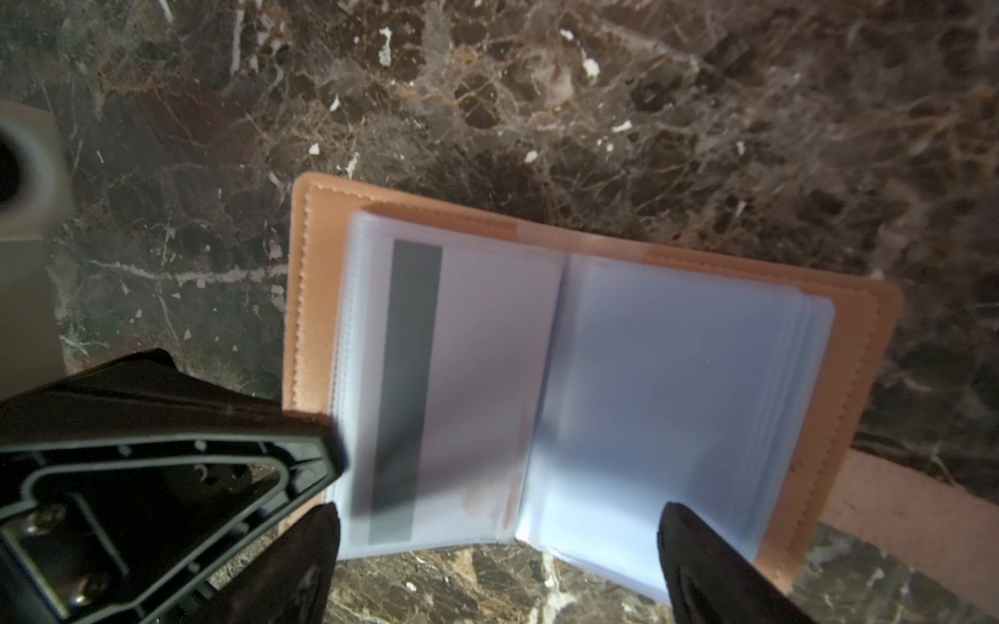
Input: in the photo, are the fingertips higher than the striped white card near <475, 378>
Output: No.
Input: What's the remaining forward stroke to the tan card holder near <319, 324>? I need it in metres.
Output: The fingertips would draw even with the tan card holder near <319, 324> after a forward move of 0.029 metres.
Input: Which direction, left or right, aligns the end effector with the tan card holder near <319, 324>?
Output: The side of the gripper that the tan card holder near <319, 324> is on is the left.
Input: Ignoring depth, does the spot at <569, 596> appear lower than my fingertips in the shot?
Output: Yes.
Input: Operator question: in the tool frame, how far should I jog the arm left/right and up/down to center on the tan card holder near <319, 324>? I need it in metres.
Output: To center the tan card holder near <319, 324> on the tool axis, the gripper moves 0.049 metres to the left and 0.042 metres up.
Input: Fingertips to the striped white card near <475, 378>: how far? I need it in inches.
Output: From the end effector fingertips to the striped white card near <475, 378> it is 1.4 inches.
